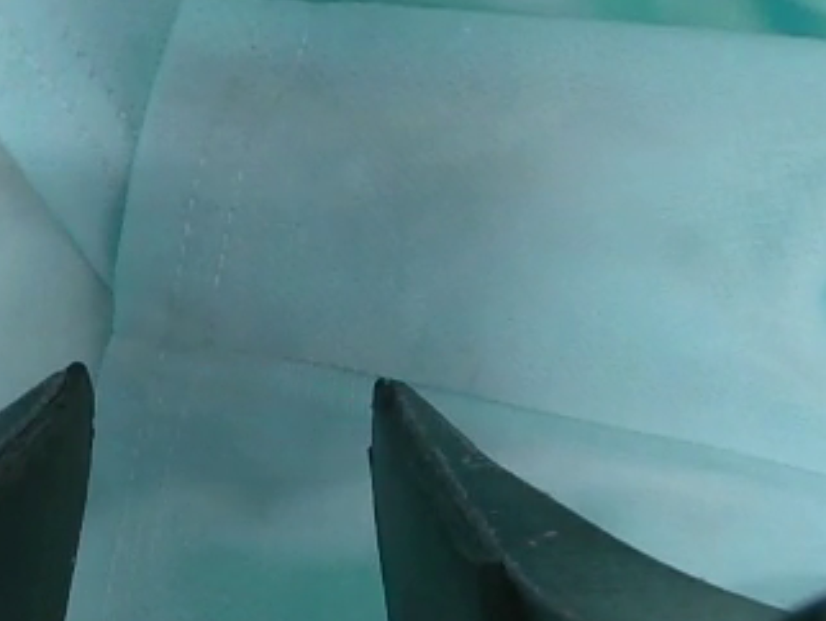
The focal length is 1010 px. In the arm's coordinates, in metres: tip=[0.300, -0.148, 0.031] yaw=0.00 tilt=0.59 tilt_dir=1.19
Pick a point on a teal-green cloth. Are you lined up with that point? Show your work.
Teal-green cloth: at (575, 44)
Going straight down, the gripper lands at: (213, 367)
Gap right in the picture ≈ 0.053 m
Gap up in the picture ≈ 0.051 m
Picture right, in the arm's axes = (cos(yaw), sin(yaw)) = (cos(0.00), sin(0.00)) = (1.000, 0.000)
Picture up, in the arm's axes = (-sin(yaw), cos(yaw)) = (0.000, 1.000)
Move = gap right × picture right + gap up × picture up = 0.053 × (1.000, 0.000) + 0.051 × (0.000, 1.000) = (0.053, 0.051) m
Goal = tip + move = (0.300, -0.148) + (0.053, 0.051) = (0.353, -0.097) m
Length of the move = √(0.053² + 0.051²) = 0.074 m
Lined up (within 0.02 m)? 0.074 ≥ 0.02, so no
